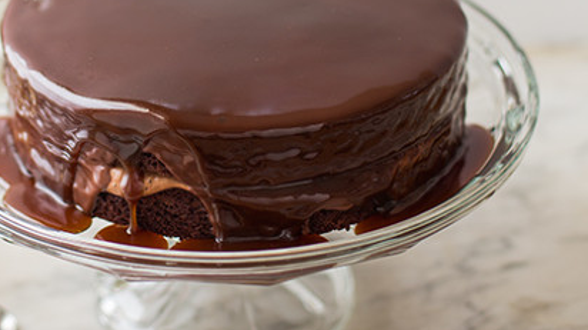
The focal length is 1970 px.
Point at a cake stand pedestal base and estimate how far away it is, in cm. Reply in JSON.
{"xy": [224, 319], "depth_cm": 97.1}
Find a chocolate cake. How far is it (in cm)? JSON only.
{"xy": [227, 82], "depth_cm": 87.1}
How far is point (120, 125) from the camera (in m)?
0.870
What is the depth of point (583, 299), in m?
0.982
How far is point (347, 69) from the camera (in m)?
0.878
